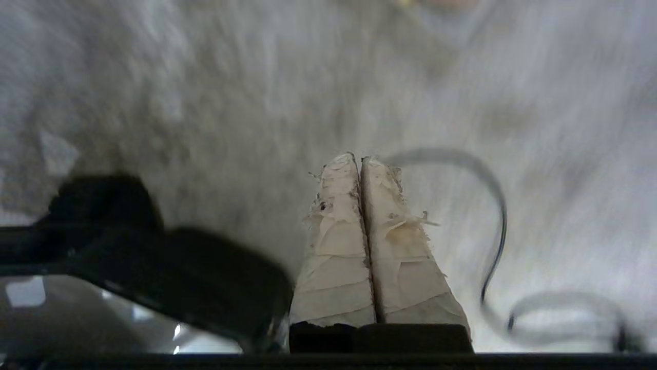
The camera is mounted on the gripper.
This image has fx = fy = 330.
depth diff the spot at [424, 215] - the spot at [89, 241]: 19.9 cm
depth diff the spot at [499, 315] - the spot at [154, 332]: 29.9 cm
the spot at [259, 46] distance from viewpoint: 41.0 cm
distance from camera to the spot at [431, 47]: 40.2 cm
range to the spot at [251, 122]: 45.0 cm
